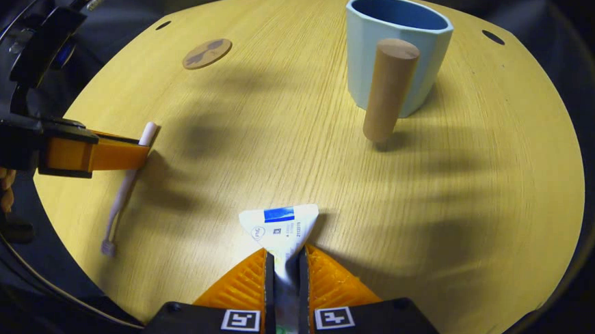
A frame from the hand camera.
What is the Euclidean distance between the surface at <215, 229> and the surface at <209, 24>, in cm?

About 45.5 centimetres apart.

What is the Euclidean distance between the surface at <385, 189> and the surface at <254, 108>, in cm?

About 14.9 centimetres apart.

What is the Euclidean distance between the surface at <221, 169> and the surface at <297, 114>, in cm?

About 9.0 centimetres apart.

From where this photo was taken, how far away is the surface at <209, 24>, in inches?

Around 13.5 inches.

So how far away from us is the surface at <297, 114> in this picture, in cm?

19.6 centimetres.

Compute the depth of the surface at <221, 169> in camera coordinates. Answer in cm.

Around 18.3 centimetres.

